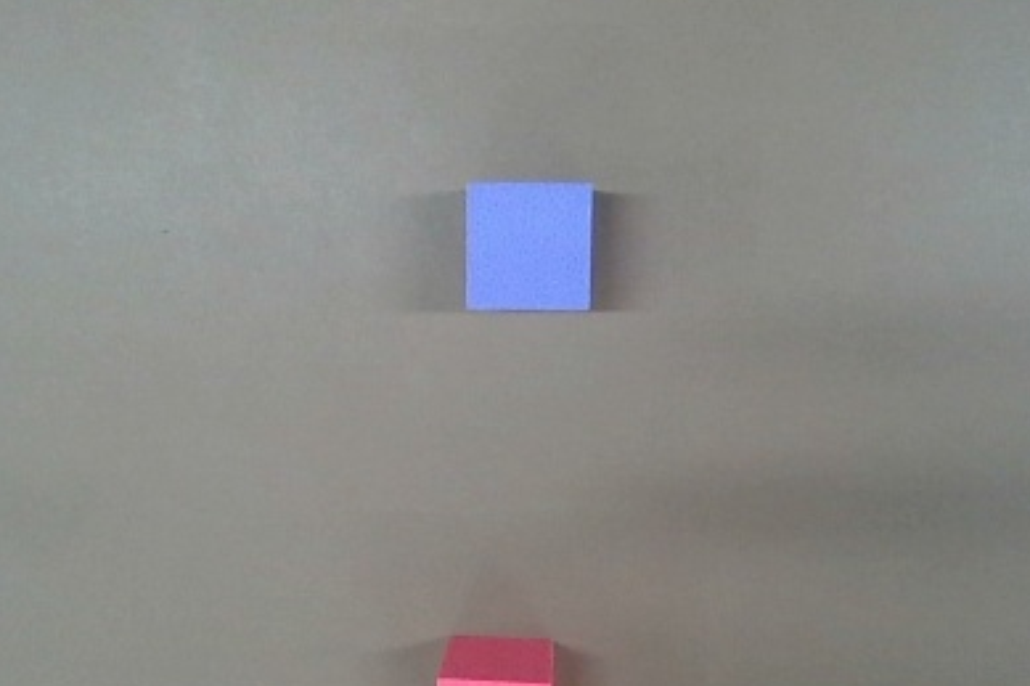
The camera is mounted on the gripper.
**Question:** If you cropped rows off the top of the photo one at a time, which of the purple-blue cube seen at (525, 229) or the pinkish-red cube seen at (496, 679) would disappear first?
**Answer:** the purple-blue cube

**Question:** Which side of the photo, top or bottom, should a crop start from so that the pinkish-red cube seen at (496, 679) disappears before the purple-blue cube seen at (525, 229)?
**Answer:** bottom

